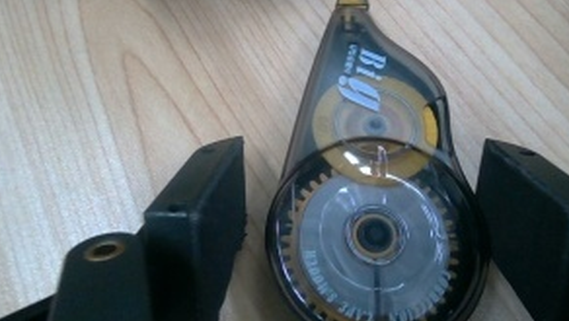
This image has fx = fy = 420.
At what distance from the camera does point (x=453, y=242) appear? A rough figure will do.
8 cm.
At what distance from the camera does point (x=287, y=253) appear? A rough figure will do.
8 cm.
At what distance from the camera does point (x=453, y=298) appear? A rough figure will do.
8 cm.
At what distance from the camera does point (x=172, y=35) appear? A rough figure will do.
13 cm.
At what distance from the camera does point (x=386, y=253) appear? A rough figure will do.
8 cm.
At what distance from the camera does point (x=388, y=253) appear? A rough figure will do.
8 cm.
